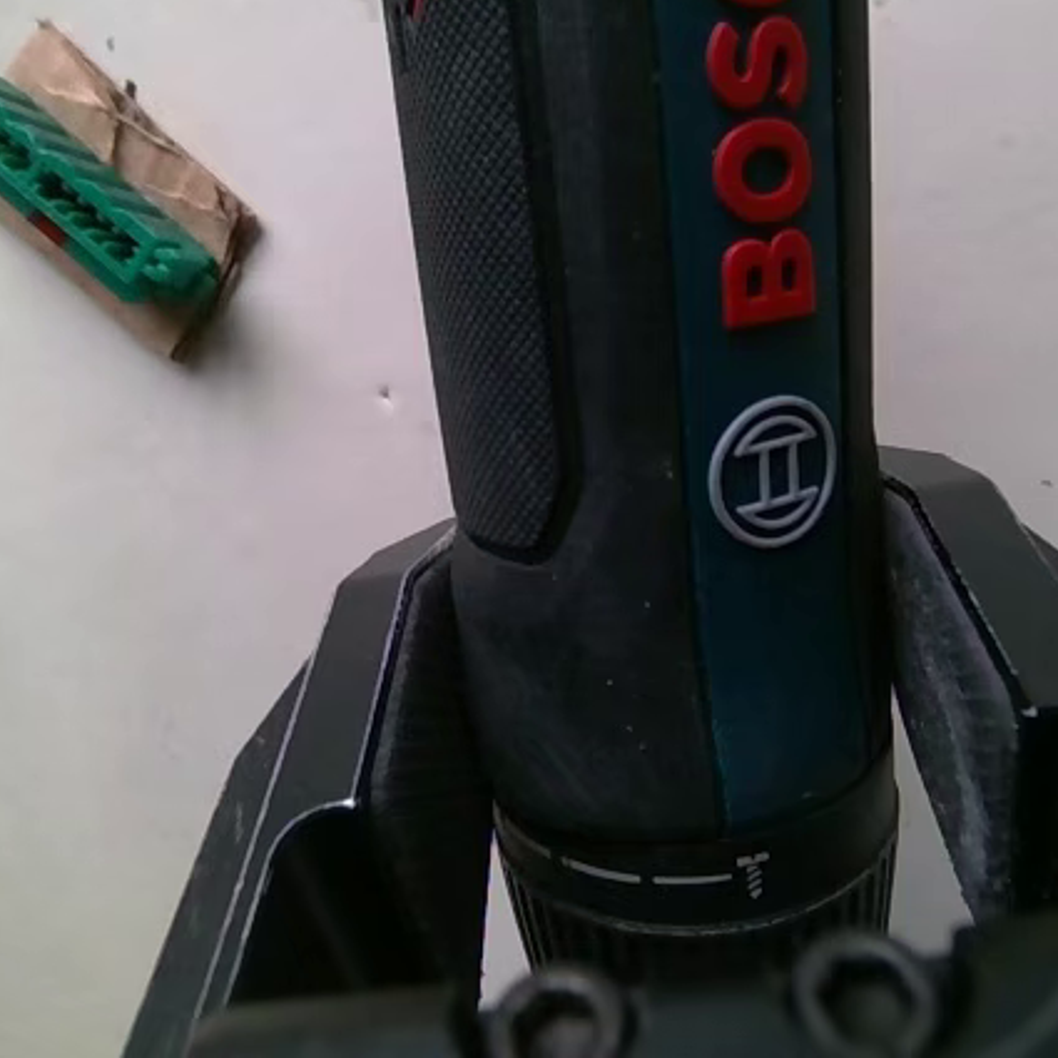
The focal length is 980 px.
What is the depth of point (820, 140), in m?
0.066
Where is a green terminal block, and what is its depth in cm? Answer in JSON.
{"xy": [140, 255], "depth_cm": 13.6}
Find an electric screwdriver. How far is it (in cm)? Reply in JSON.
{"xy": [628, 43], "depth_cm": 6.1}
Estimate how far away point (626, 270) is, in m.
0.064
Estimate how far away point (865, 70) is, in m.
0.069
